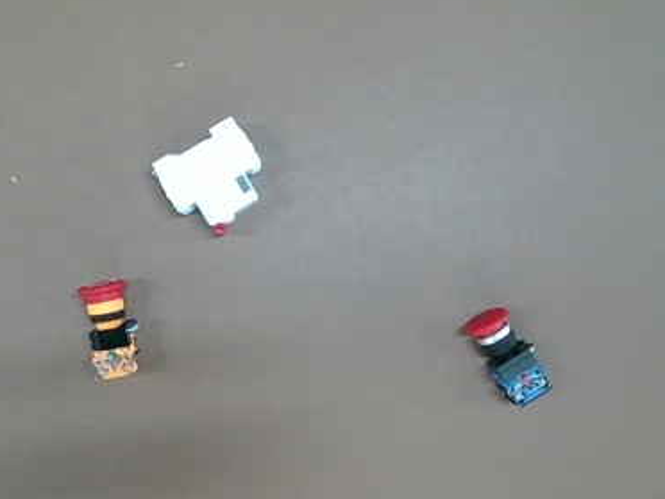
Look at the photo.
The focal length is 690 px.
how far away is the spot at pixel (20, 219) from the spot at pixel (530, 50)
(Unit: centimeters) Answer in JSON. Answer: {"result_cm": 44.5}
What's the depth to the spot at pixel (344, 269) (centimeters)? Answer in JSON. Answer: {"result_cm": 58.3}
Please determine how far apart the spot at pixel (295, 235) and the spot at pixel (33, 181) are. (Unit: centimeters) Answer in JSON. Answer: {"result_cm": 22.2}
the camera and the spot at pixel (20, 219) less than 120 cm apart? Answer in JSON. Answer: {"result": true}
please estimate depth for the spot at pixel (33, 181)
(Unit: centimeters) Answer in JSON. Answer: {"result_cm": 56.0}
